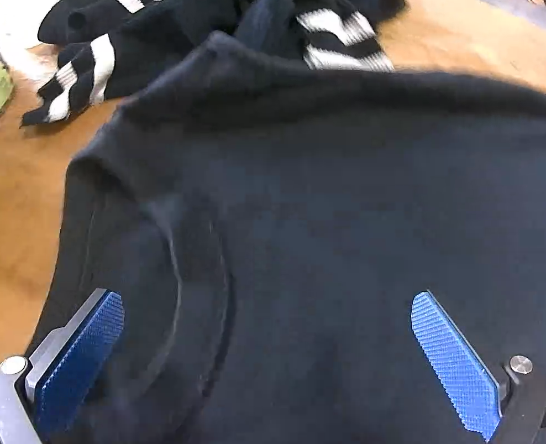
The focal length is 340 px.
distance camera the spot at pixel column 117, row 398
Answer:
11.9 cm.
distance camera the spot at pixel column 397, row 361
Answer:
12.9 cm.
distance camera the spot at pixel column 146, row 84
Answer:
19.6 cm.
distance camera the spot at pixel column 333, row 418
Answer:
12.0 cm.
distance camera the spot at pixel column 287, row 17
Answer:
16.6 cm.
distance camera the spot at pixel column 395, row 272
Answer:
14.6 cm.
